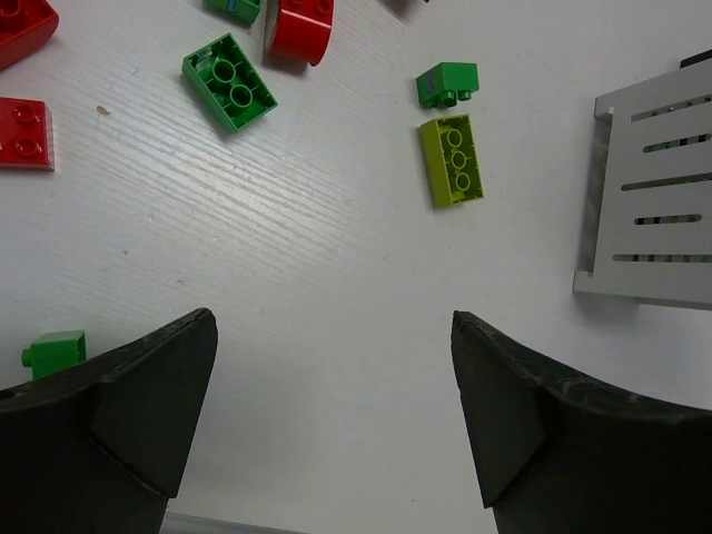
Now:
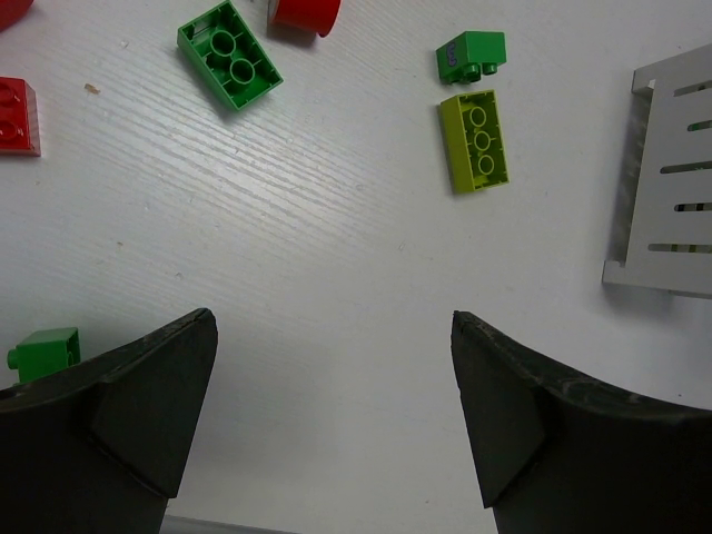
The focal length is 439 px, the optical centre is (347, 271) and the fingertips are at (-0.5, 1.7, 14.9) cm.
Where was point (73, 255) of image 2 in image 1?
[82, 262]
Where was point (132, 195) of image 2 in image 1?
[138, 207]
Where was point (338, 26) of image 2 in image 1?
[328, 56]
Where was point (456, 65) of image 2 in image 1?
[434, 91]
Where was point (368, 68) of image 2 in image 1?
[355, 94]
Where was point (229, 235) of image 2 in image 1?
[227, 245]
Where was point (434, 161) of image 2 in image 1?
[415, 178]
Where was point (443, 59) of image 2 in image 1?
[422, 86]
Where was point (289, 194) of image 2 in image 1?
[282, 207]
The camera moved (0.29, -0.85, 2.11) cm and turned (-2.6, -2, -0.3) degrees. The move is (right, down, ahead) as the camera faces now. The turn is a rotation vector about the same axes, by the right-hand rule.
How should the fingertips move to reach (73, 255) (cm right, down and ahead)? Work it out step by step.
Match in image 1: (82, 262)
Lens distortion: small
Corrected for the turn = (82, 262) rotated by (2.6, 2, 0.3) degrees = (102, 241)
Shift in x = 102 − 73 = 29 px
Pixels from centre = 102 − 347 = -245 px
Depth = (focal length × move right − pixels from centre × move ahead) / shift = (439 × 0.29 − (-245) × 2.11) / 29 = (127.31 − (-516.95)) / 29 = 644.26 / 29 = 22.2 cm
Right of the camera = (x − centre x) × depth / focal length = (73 − 347) × 22.2 / 439 = -13.9 cm
Down from the camera = (y − centre y) × depth / focal length = (255 − 271) × 22.2 / 439 = -0.8 cm
From the fingertips = (right, down, depth) − fingertips = (-13.9, -0.8, 22.2) − (-0.5, 1.7, 14.9) = (-13.4, -2.5, 7.3) cm
Between the fingers? no
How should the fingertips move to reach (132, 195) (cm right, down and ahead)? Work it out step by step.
Match in image 1: (138, 207)
Lens distortion: small
Corrected for the turn = (138, 207) rotated by (2.6, 2, 0.3) degrees = (155, 187)
Shift in x = 155 − 132 = 23 px
Pixels from centre = 155 − 347 = -192 px
Depth = (focal length × move right − pixels from centre × move ahead) / shift = (439 × 0.29 − (-192) × 2.11) / 23 = (127.31 − (-405.12)) / 23 = 532.43 / 23 = 23.1 cm
Right of the camera = (x − centre x) × depth / focal length = (132 − 347) × 23.1 / 439 = -11.3 cm
Down from the camera = (y − centre y) × depth / focal length = (195 − 271) × 23.1 / 439 = -4.0 cm
From the fingertips = (right, down, depth) − fingertips = (-11.3, -4.0, 23.1) − (-0.5, 1.7, 14.9) = (-10.8, -5.7, 8.2) cm
Between the fingers? no
